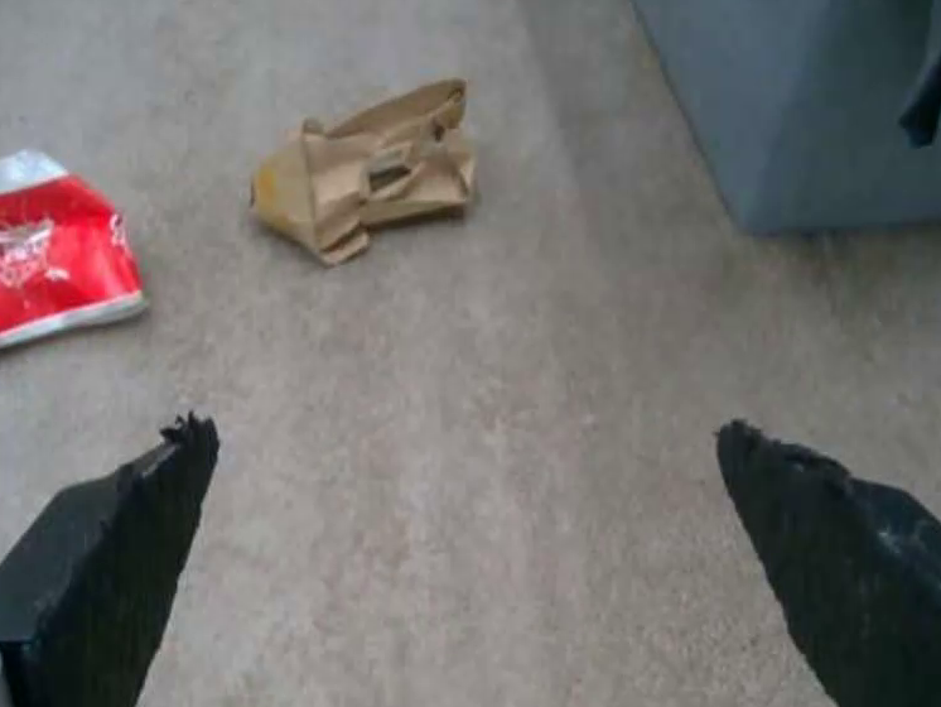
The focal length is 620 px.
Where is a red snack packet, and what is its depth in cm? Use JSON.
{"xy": [28, 260], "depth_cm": 42.6}
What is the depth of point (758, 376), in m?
0.411
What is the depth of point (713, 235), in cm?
47.6
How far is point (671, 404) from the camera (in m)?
0.402
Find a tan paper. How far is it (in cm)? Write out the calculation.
Location: (399, 162)
Edge pixels: (253, 212), (473, 147)
Apparent size = √((473 − 253)² + (212 − 147)²) = 229 px
Real size ≈ 17.3 cm
Distance from the camera = focal length × real size / apparent size = 620 × 17.3 / 229 = 46.8 cm
